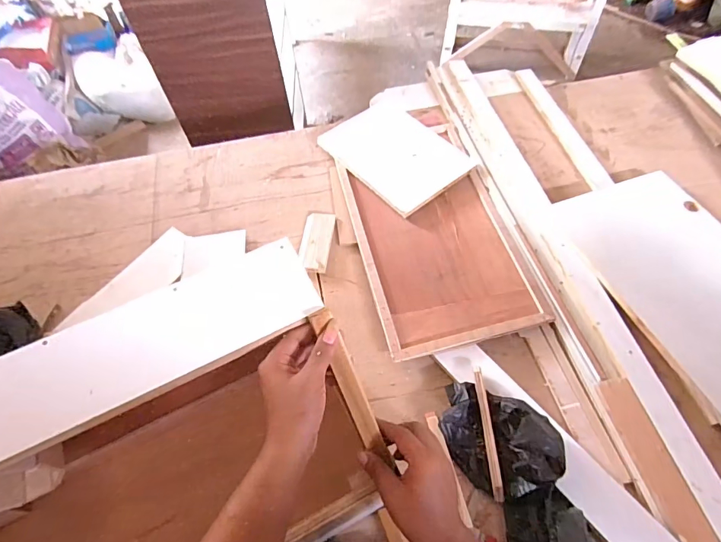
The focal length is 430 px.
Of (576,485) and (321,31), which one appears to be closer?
(576,485)

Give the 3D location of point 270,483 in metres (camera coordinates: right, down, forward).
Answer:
(-0.084, 0.197, 0.395)

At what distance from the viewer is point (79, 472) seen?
2.238ft

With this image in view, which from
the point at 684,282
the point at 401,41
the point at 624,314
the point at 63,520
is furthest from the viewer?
the point at 401,41

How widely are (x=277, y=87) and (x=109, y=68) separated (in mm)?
1114

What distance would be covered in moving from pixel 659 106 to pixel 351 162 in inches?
32.85

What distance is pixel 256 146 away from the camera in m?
1.142

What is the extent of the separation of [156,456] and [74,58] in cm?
217.8

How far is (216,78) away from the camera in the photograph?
4.983 feet

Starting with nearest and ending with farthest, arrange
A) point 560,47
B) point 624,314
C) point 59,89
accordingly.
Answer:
point 624,314, point 59,89, point 560,47

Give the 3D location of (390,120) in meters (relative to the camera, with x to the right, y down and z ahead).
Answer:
(0.079, -0.394, 1.114)

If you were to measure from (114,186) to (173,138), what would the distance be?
1.258 m

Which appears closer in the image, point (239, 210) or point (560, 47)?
point (239, 210)

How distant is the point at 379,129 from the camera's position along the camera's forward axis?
1100 mm

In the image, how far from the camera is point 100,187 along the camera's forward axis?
3.508 feet

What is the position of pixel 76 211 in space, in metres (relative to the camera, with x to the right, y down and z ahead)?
(-0.681, -0.143, 1.018)

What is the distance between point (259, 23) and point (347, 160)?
72.6cm

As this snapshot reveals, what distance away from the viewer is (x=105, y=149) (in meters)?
2.005

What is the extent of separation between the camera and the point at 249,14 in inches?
54.83

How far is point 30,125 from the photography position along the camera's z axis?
174.5 cm

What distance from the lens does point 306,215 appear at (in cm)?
101.4

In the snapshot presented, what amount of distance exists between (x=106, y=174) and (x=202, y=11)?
0.670 m

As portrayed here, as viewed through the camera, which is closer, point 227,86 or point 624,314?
point 624,314
